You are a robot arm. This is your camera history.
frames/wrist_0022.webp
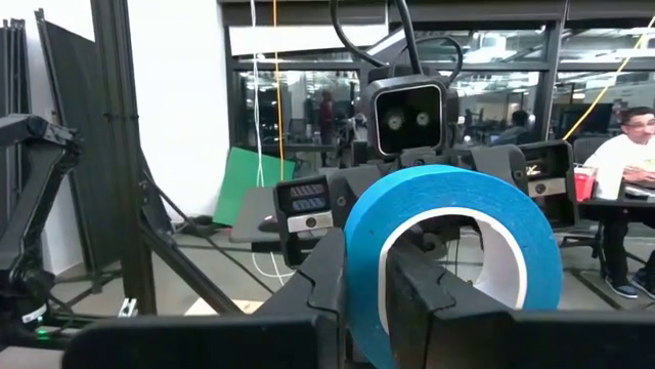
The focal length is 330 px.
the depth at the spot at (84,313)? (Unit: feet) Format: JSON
{"answer_ft": 2.1}
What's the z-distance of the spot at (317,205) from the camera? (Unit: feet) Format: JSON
{"answer_ft": 0.7}
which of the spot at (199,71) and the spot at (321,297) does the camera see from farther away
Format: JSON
{"answer": "spot at (199,71)"}
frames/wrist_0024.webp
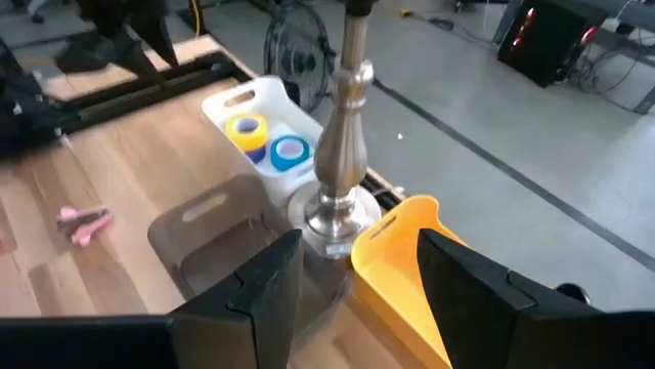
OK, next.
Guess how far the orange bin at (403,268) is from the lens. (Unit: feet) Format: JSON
{"answer_ft": 1.4}
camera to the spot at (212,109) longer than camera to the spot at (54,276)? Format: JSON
{"answer": true}
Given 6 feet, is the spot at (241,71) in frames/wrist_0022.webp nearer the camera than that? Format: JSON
{"answer": false}
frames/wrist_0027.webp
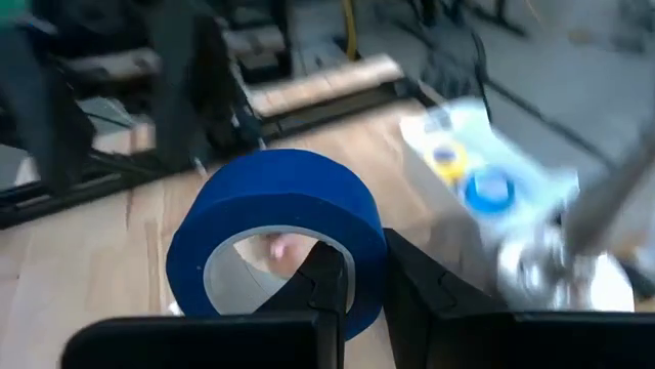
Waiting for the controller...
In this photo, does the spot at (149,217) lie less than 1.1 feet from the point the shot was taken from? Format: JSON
{"answer": false}
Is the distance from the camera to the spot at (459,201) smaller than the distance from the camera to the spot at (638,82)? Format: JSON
{"answer": true}
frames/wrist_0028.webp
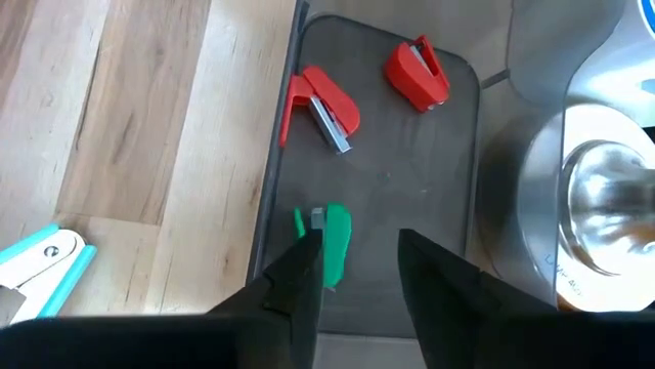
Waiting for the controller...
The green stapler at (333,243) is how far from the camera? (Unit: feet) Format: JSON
{"answer_ft": 0.5}
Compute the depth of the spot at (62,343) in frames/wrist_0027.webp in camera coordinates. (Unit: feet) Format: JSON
{"answer_ft": 1.2}
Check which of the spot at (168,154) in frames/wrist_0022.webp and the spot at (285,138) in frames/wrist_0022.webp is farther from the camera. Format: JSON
{"answer": "spot at (285,138) in frames/wrist_0022.webp"}
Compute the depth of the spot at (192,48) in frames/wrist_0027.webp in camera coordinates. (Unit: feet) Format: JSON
{"answer_ft": 0.5}
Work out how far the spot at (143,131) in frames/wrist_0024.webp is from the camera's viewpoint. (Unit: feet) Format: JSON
{"answer_ft": 1.9}
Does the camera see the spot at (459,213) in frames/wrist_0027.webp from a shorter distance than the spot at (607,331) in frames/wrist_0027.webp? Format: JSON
{"answer": false}
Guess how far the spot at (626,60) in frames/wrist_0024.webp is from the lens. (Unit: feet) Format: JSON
{"answer_ft": 8.3}
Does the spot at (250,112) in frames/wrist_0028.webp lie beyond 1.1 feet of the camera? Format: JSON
{"answer": false}
